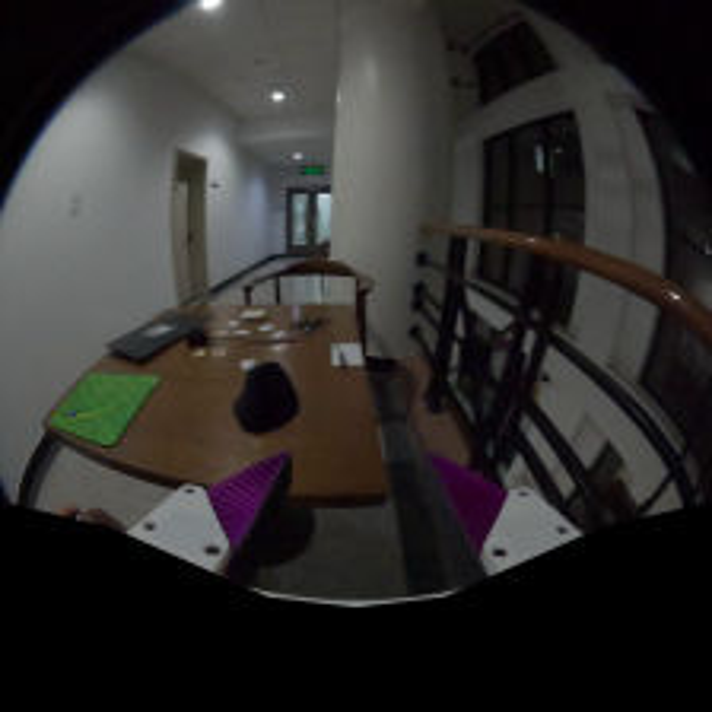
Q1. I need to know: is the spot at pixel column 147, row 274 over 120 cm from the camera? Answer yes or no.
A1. yes

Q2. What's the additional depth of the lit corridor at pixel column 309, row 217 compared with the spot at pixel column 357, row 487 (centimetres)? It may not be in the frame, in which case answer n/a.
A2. 666.8 cm

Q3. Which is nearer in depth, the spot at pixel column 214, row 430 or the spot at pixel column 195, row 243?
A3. the spot at pixel column 214, row 430

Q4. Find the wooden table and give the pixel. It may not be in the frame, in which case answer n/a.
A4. column 192, row 421

